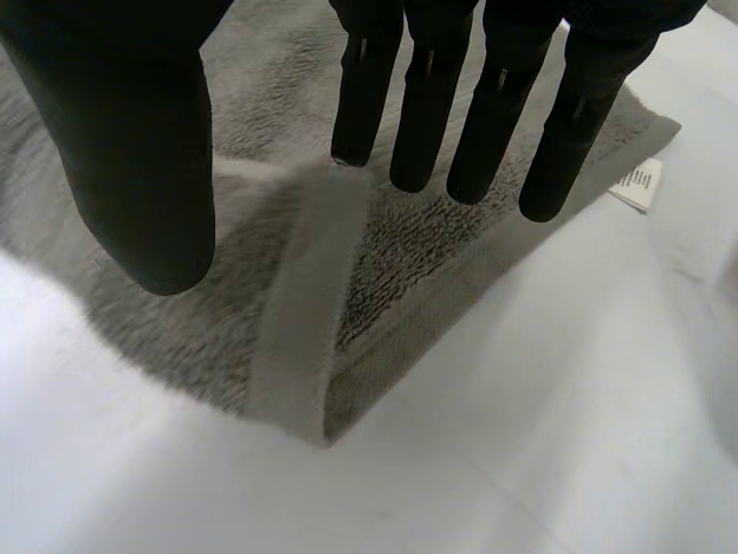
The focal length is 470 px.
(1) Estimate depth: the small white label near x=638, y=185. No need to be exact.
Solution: The small white label near x=638, y=185 lies at roughly 0.26m from the camera.
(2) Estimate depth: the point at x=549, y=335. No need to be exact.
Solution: The point at x=549, y=335 lies at roughly 0.19m from the camera.
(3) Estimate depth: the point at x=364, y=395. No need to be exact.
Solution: The point at x=364, y=395 lies at roughly 0.16m from the camera.
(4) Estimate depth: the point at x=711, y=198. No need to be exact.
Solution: The point at x=711, y=198 lies at roughly 0.27m from the camera.
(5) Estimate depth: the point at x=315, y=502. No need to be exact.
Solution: The point at x=315, y=502 lies at roughly 0.14m from the camera.
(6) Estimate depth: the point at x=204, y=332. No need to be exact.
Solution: The point at x=204, y=332 lies at roughly 0.16m from the camera.
